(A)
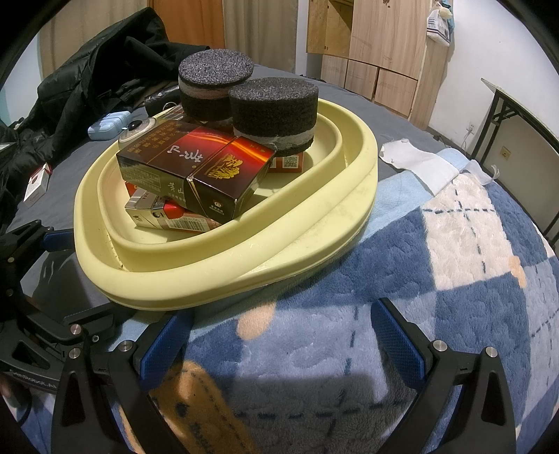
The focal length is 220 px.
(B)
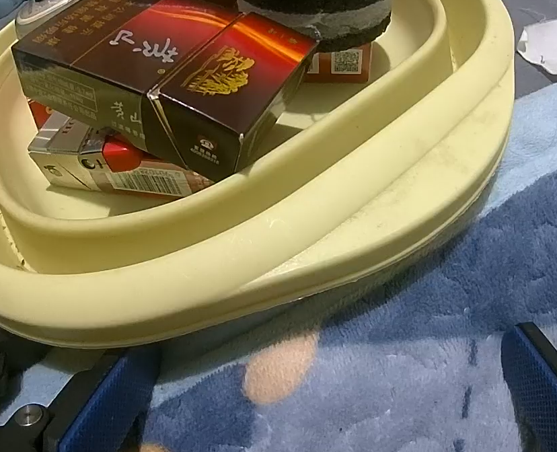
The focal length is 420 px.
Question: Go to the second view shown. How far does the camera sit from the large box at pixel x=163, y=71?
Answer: It's roughly 121 mm from the lens.

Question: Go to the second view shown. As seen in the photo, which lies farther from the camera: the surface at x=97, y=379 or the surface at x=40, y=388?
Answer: The surface at x=40, y=388 is more distant.

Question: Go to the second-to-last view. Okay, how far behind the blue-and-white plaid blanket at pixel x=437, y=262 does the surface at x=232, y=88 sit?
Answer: It's 21 mm farther away.

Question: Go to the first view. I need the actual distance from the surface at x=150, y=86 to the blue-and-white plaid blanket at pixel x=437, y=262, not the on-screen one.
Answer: 575 mm

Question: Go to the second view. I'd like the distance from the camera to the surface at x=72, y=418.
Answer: Its depth is about 77 mm.

